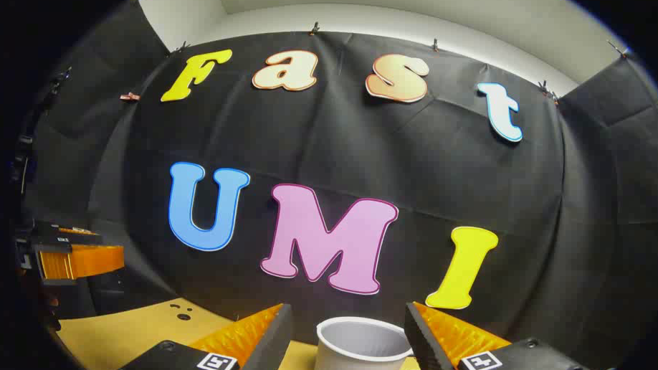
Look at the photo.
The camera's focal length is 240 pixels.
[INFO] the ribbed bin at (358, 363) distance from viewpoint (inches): 11.3
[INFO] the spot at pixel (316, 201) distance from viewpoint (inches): 25.6
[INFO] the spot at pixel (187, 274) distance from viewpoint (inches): 28.0
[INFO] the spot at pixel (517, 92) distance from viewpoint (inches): 23.1
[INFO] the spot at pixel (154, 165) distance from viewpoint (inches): 30.8
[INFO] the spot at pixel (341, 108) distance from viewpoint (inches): 26.6
